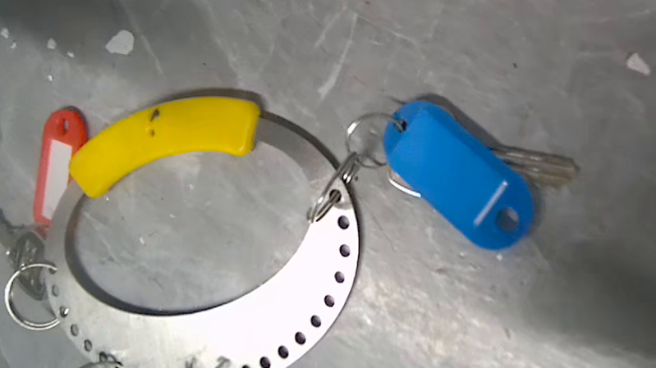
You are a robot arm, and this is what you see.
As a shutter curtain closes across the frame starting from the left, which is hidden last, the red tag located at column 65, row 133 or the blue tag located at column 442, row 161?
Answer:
the blue tag
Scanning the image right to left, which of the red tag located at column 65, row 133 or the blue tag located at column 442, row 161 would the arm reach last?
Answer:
the red tag
